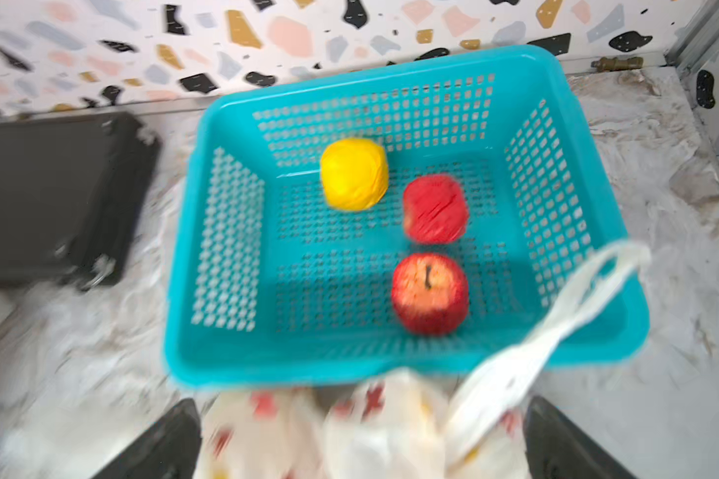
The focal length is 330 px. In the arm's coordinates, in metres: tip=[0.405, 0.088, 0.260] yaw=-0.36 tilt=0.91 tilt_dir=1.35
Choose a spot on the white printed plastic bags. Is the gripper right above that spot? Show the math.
White printed plastic bags: pixel (359, 450)
Spot straight below the gripper: (394, 404)
Error right in the image ≈ -0.020 m
Error up in the image ≈ -0.021 m
Image right, in the arm's axes = (cos(yaw), sin(yaw)) = (cos(-0.36), sin(-0.36)) = (0.936, -0.352)
Image up, in the arm's axes = (-sin(yaw), cos(yaw)) = (0.352, 0.936)
Move = error right × image right + error up × image up = -0.020 × (0.936, -0.352) + (-0.021) × (0.352, 0.936) = (-0.026, -0.013) m
New position = tip + move = (0.405, 0.088) + (-0.026, -0.013) = (0.379, 0.075) m
Distance to move = √((-0.026)² + (-0.013)²) = 0.029 m
Lined up (within 0.02 m)? 0.029 ≥ 0.02, so no
